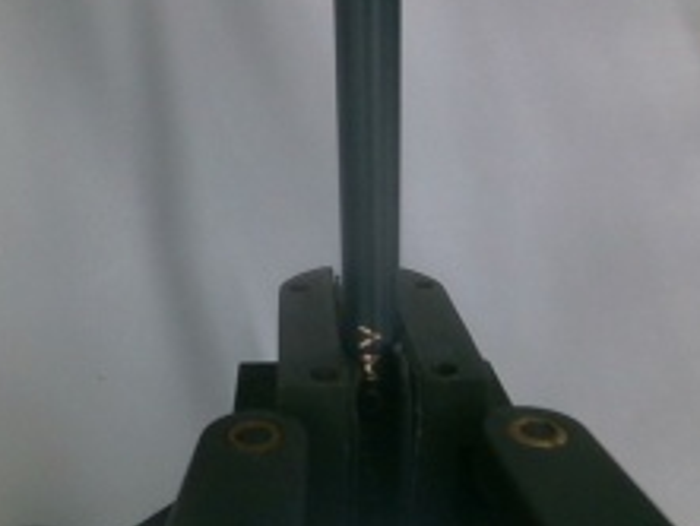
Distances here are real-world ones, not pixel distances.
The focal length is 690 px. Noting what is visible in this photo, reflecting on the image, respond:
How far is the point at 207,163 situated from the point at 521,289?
0.085 metres

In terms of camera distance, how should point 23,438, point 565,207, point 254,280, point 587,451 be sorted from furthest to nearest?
point 565,207 > point 254,280 > point 23,438 > point 587,451

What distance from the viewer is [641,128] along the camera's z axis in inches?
7.88

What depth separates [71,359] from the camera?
0.149 meters

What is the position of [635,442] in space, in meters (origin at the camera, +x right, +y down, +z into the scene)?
(0.069, 0.044, 0.171)

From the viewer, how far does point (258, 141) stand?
0.575 ft

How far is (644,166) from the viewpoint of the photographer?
19.6cm

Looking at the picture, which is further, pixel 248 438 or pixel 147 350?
pixel 147 350

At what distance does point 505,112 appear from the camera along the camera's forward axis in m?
0.193

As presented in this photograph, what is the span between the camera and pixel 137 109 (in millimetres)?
171

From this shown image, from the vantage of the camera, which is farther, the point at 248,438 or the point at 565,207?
the point at 565,207

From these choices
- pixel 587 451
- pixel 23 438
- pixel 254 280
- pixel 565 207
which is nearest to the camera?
pixel 587 451

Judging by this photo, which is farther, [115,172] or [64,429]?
[115,172]

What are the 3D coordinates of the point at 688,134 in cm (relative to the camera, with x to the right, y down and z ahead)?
(9.5, -3.6, 20.3)

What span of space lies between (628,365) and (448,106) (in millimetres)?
82

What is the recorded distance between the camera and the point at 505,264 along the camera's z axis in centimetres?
17.8

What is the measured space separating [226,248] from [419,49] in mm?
79

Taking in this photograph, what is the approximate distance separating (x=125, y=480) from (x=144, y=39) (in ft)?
0.364

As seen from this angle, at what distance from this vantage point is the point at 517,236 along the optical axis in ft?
0.596

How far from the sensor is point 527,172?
18.8cm

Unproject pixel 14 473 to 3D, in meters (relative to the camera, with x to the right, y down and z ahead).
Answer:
(-0.072, 0.045, 0.140)

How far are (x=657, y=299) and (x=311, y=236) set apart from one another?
9.1 cm

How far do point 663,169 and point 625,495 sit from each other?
155mm
